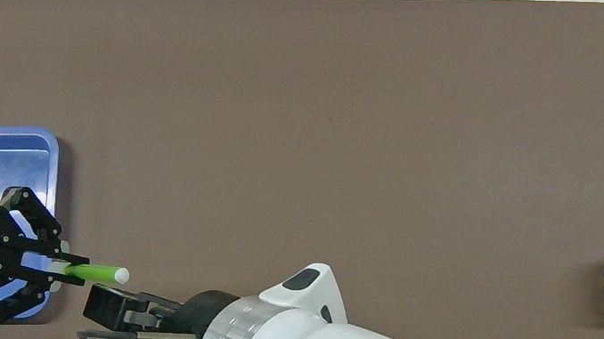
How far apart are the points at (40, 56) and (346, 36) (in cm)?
46.0
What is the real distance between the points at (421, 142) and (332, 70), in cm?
17.5
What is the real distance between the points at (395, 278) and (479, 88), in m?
0.317
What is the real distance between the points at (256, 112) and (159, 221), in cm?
21.6
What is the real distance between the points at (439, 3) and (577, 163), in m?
0.320
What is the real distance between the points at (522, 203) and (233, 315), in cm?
59.2
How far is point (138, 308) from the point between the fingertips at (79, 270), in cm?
21.9
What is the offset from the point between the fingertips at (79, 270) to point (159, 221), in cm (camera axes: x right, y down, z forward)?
2.2, -5.5, 22.7
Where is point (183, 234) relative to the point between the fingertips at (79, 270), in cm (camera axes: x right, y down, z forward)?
5.7, -3.7, 22.7
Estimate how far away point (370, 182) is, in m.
0.894
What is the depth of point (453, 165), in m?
0.898
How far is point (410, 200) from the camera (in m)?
0.889
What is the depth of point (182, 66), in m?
0.924
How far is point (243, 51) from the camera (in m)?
0.925
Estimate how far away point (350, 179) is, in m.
0.894
